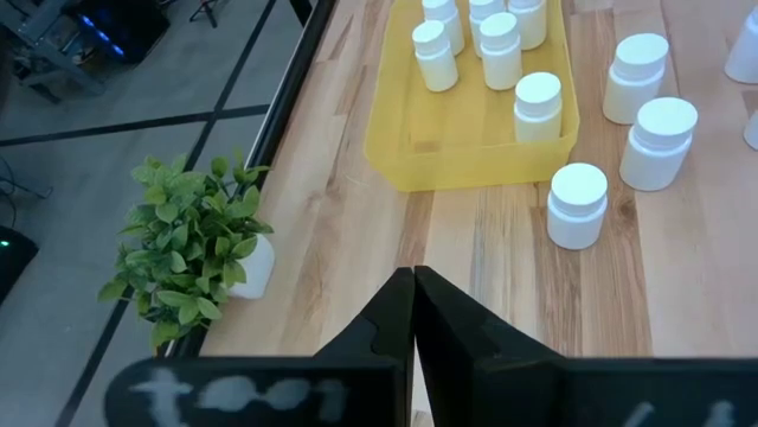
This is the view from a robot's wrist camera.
vertical offset, wrist-cam image, gripper line to the bottle cap seen at x=643, y=48
No need to be exact. -> 8 cm up
The yellow basket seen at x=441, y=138 closer than 69 cm to the fingertips? Return a boolean. -> true
Forward gap along the approach axis between gripper tips and the small plant? No need to be exact. -> 20 cm
